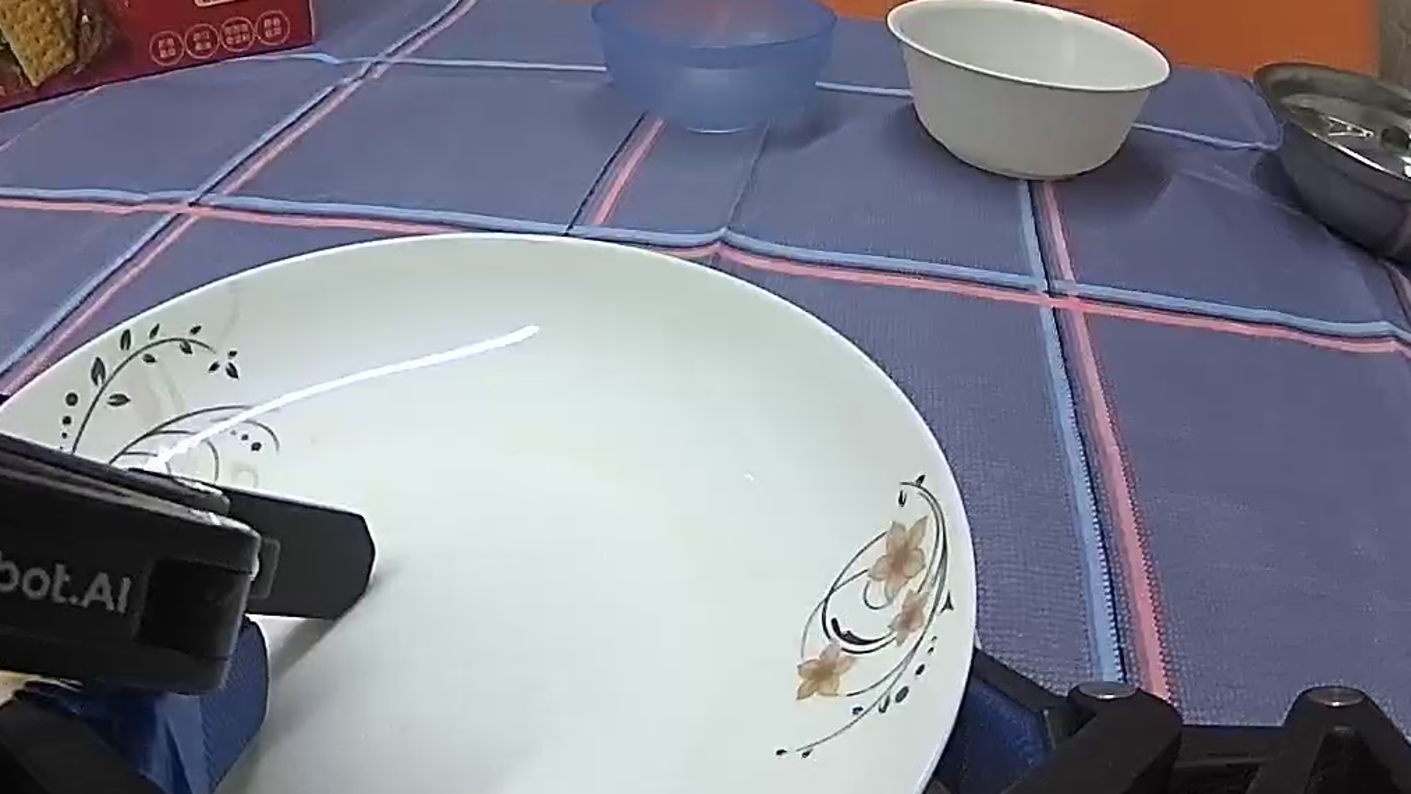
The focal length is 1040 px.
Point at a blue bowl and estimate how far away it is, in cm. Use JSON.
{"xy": [706, 55], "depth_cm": 37.6}
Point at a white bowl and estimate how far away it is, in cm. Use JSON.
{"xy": [1016, 85], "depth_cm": 33.7}
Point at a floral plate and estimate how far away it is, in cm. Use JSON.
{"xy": [652, 651], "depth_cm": 15.0}
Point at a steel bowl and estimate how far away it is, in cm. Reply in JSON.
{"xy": [1349, 180], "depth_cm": 31.3}
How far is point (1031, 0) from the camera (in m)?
1.170
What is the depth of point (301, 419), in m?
0.191
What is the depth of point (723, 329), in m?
0.177
